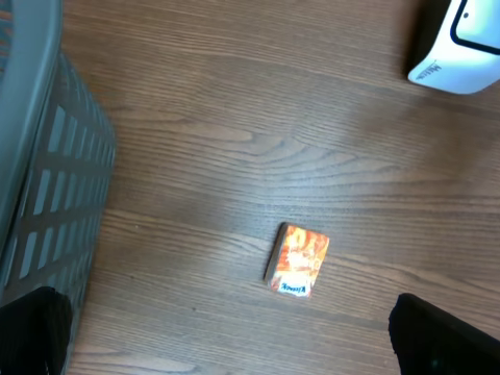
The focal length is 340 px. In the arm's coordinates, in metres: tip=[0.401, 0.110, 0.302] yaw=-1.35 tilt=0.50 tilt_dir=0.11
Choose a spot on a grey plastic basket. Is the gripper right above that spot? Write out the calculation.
Grey plastic basket: at (3, 146)
Spot straight below the gripper: (209, 228)
Offset right in the image ~ -0.075 m
Offset up in the image ~ 0.049 m
Image right, in the arm's axes = (cos(yaw), sin(yaw)) = (cos(-1.35), sin(-1.35)) = (0.219, -0.976)
Image up, in the arm's axes = (-sin(yaw), cos(yaw)) = (0.976, 0.219)
Move = offset right * image right + offset up * image up = -0.075 * (0.219, -0.976) + 0.049 * (0.976, 0.219) = (0.031, 0.084) m
Target = tip + move = (0.401, 0.110) + (0.031, 0.084) = (0.432, 0.194) m
Distance to move = sqrt(0.031**2 + 0.084**2) = 0.090 m
Lined up (within 0.02 m)? 0.090 >= 0.02, so no
